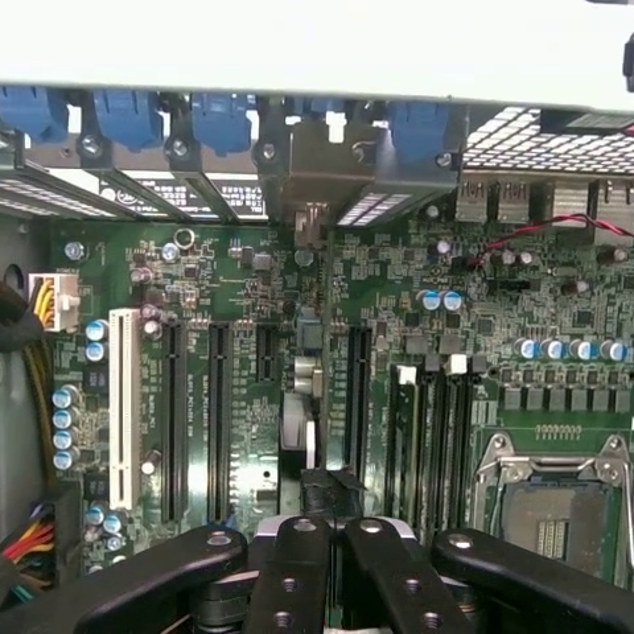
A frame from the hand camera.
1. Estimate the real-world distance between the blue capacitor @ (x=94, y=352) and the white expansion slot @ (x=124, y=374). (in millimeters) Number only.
18
